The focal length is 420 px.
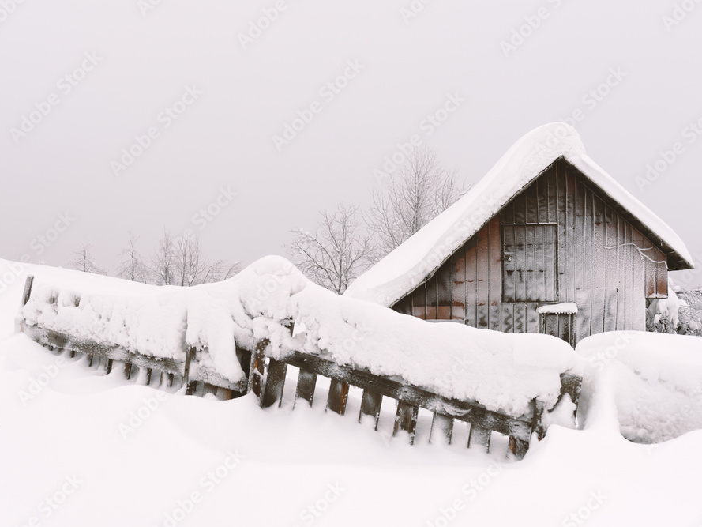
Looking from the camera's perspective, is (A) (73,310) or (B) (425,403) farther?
(A) (73,310)

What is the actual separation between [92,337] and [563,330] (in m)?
6.77

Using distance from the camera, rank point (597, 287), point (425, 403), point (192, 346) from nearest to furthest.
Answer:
1. point (425, 403)
2. point (192, 346)
3. point (597, 287)

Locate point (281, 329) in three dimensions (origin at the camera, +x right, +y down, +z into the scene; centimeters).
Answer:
(-42, 40, 255)

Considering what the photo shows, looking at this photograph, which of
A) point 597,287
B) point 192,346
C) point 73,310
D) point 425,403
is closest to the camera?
point 425,403

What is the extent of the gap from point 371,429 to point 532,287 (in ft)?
18.4

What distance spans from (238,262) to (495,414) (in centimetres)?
4103

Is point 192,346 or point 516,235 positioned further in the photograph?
point 516,235

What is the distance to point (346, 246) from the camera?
99.9ft

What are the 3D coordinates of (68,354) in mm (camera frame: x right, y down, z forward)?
(-2621, 843, 3951)

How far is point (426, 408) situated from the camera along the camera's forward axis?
7.50 feet

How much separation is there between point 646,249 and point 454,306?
3483 millimetres

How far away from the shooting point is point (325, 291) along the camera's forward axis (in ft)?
8.38

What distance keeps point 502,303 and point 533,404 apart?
5.23 m

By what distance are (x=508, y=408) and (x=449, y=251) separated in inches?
181

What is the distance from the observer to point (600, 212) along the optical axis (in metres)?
7.12

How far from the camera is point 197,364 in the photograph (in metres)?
2.69

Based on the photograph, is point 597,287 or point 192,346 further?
point 597,287

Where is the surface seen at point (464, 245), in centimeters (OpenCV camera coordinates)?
(198, -32, 716)

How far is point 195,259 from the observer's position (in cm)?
4240

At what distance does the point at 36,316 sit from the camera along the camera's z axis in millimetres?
4331

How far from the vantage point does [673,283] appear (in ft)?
63.9

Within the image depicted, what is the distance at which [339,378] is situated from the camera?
2.42 meters
